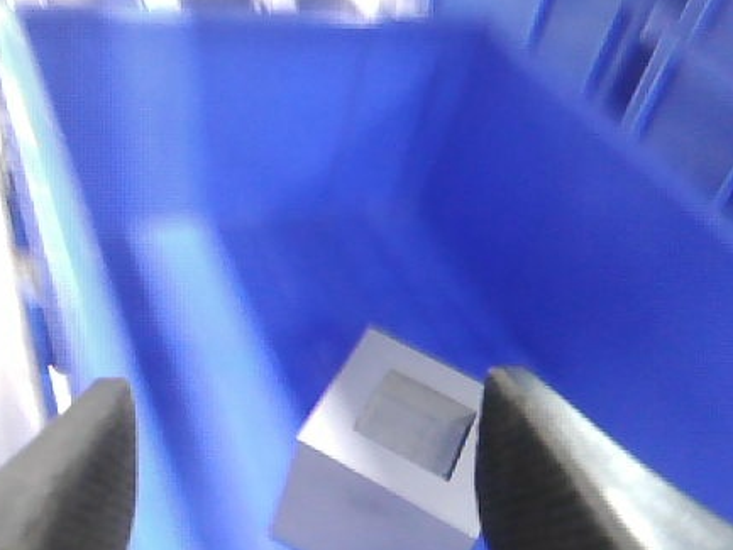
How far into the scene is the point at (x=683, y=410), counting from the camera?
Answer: 485 mm
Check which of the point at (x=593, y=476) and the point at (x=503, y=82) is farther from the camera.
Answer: the point at (x=503, y=82)
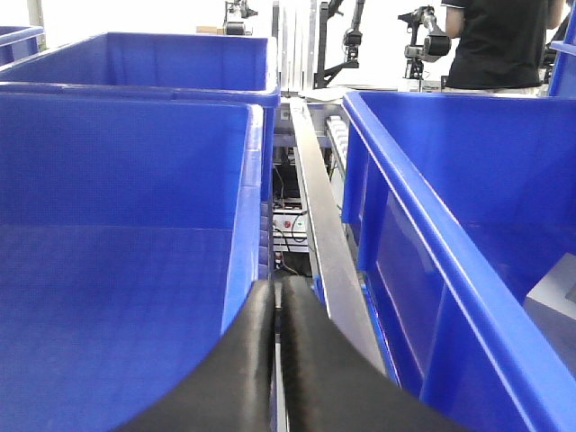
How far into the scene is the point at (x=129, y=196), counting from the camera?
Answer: 507 mm
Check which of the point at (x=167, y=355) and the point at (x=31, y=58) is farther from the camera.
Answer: the point at (x=31, y=58)
